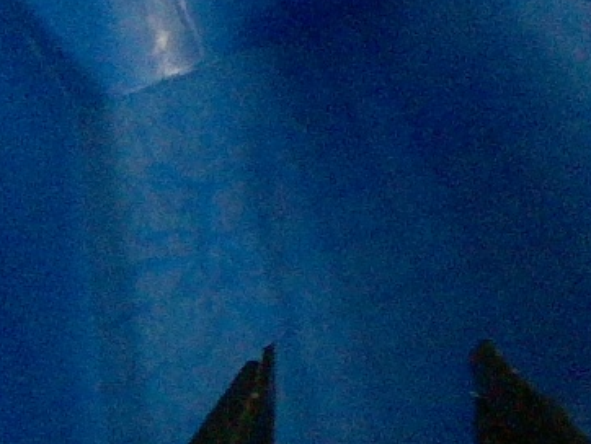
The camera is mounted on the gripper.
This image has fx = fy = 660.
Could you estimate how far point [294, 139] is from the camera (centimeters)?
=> 35.9 cm.
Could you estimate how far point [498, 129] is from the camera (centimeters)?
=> 33.9 cm.
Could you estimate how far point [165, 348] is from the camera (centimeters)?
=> 30.4 cm.
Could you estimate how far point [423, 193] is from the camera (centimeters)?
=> 32.7 cm.
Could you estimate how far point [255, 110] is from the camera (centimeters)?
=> 37.6 cm.
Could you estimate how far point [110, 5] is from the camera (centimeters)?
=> 35.7 cm.
